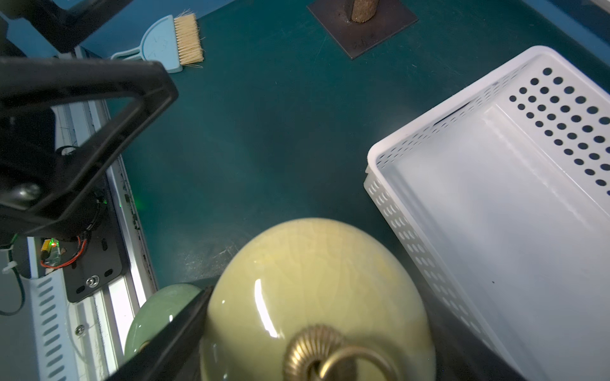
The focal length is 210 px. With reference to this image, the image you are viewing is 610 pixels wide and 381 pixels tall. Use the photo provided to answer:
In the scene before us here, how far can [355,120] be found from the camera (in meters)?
0.327

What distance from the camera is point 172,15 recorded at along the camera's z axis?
40.8 cm

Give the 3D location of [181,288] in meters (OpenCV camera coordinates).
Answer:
(-0.111, 0.089, 0.193)

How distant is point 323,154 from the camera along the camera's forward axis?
31.3cm

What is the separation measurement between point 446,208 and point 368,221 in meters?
0.103

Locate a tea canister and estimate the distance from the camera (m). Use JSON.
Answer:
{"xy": [296, 280], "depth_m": 0.073}

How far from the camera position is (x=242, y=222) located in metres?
0.290

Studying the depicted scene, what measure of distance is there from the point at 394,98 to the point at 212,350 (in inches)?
14.22

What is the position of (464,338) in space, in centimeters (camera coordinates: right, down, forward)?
(4.8, 4.4, 6.4)

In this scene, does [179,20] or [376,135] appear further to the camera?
[179,20]

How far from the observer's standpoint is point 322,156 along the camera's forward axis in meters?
0.313

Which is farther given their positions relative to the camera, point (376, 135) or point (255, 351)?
point (376, 135)

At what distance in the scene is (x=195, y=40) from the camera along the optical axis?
0.388 metres

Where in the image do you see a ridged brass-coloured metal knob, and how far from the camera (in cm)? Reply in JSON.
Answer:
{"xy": [313, 353], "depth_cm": 6.4}

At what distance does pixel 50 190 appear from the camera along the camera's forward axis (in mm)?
103

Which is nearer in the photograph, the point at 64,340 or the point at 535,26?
the point at 64,340

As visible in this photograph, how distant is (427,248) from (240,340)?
19.8cm

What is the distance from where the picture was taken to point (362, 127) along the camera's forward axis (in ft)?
1.061

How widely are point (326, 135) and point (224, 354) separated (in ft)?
0.935
